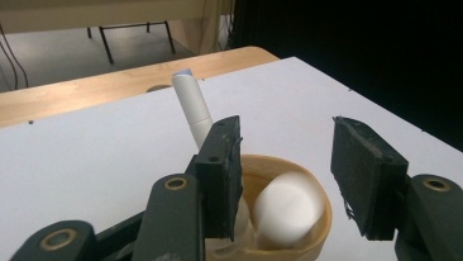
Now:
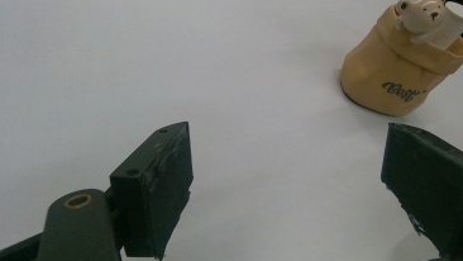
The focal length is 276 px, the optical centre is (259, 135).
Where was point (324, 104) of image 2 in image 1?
out of view
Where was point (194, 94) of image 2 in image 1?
out of view
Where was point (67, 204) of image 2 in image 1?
on the gripper
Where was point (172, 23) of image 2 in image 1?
out of view
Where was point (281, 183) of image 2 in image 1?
out of view
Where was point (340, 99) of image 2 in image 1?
out of view
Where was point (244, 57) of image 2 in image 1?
out of view
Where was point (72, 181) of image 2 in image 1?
out of view
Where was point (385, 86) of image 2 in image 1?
out of view
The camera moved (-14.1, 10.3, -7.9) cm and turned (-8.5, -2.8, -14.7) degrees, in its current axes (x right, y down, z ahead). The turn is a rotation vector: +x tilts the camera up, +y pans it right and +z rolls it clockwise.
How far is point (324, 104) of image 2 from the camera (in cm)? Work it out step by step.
Match in image 1: out of view, so can't triangulate
Estimated depth ≈ 25.1 cm
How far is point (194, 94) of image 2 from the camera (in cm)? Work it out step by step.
Match in image 1: out of view, so can't triangulate
Estimated depth ≈ 20.6 cm
